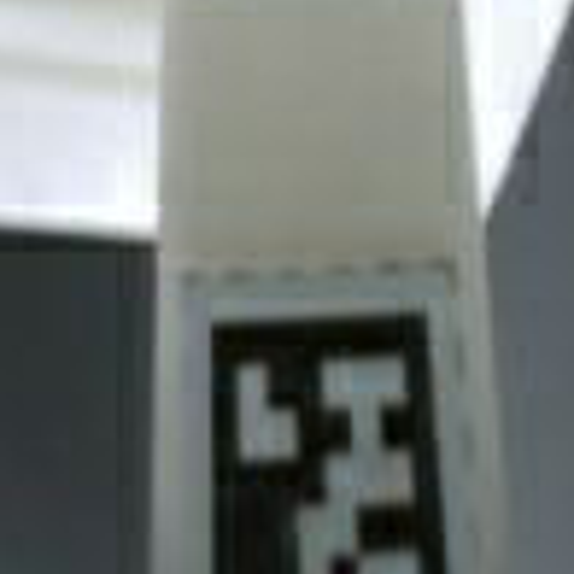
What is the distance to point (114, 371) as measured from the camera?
228 mm

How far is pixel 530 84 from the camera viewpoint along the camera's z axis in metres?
0.145

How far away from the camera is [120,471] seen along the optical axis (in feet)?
0.824

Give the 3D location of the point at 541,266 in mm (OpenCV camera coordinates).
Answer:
(61, -3, 223)

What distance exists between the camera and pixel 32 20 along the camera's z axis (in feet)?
0.435

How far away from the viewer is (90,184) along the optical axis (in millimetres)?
151

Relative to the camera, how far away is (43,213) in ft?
0.501

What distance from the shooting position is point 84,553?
0.273 metres

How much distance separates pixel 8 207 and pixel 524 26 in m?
0.084

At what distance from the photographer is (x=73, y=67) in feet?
0.454

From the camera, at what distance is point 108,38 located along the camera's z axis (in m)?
0.135

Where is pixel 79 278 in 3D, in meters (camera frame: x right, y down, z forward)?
(-0.047, -0.001, 0.208)

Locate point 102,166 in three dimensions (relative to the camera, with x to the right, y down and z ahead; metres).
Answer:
(-0.030, -0.011, 0.149)
